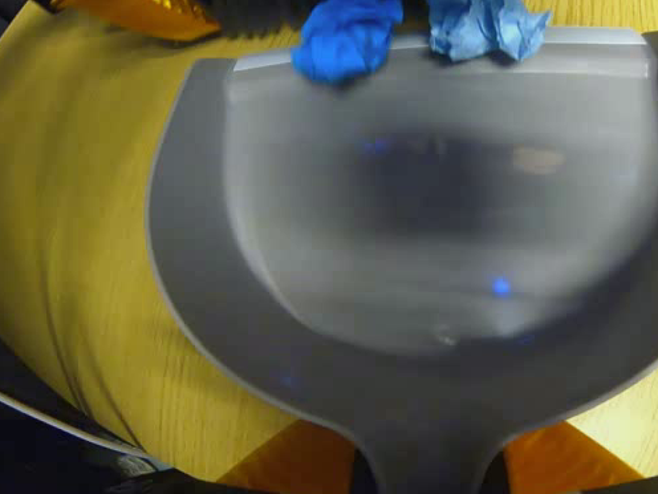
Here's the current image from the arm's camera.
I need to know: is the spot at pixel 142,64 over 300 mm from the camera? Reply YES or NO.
NO.
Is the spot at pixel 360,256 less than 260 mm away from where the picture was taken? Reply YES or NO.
YES.
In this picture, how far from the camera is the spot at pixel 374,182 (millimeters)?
157 mm.
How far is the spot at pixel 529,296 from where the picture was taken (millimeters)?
134 mm.
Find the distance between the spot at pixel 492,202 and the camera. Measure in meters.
0.142 m.
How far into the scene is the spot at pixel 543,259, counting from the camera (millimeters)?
134 mm.
